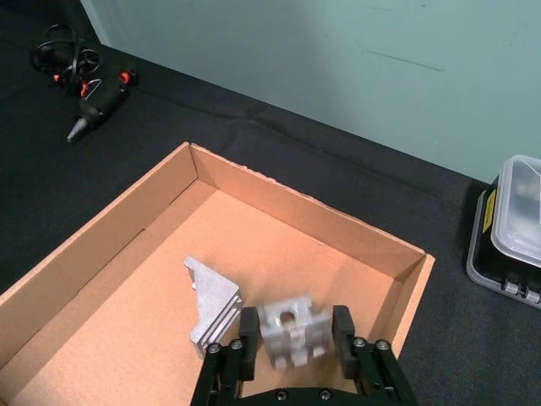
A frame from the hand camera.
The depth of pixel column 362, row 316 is 0.220 m.
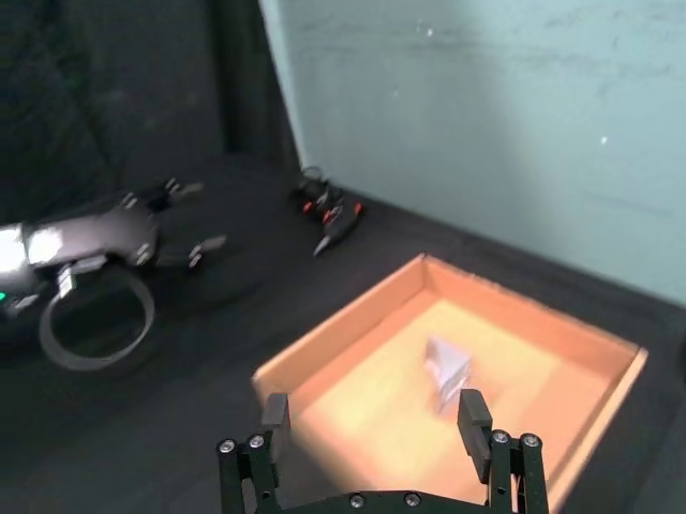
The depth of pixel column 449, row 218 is 0.897 m.
